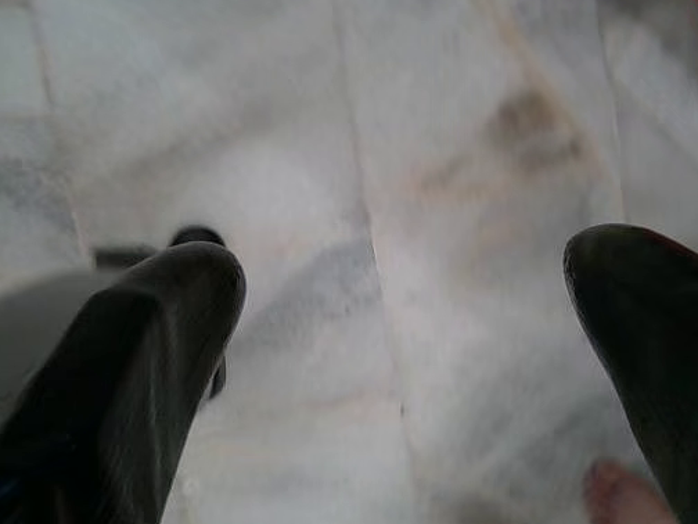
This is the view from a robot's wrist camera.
The actual distance between pixel (139, 140) and pixel (338, 247) is close to 0.242 meters.
From the viewpoint of this photo, pixel (468, 239) is 0.664 meters away.
The depth of pixel (233, 289) is 0.102 meters.
The range from the camera to pixel (338, 247) is 0.639 meters.
